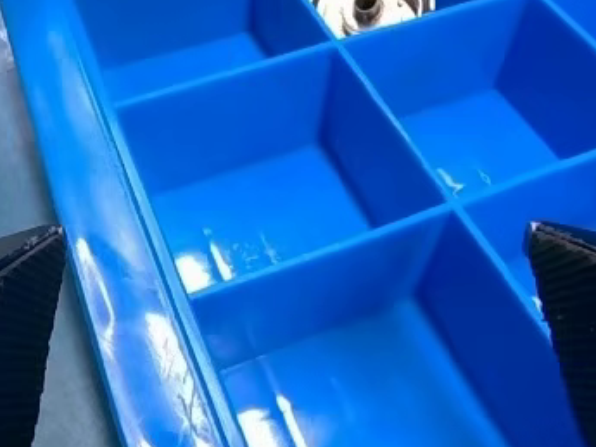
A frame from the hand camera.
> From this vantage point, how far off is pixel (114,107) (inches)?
It's roughly 5.8 inches from the lens.
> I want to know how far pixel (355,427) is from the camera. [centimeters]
15.7 centimeters, roughly.
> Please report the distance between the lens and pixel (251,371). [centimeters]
Pixel (251,371) sits about 16.1 centimeters away.
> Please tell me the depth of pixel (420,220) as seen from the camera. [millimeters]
Somewhere near 140 millimeters.
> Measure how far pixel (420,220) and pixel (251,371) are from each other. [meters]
That's roughly 0.054 meters.
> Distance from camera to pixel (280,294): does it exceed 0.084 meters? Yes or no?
yes
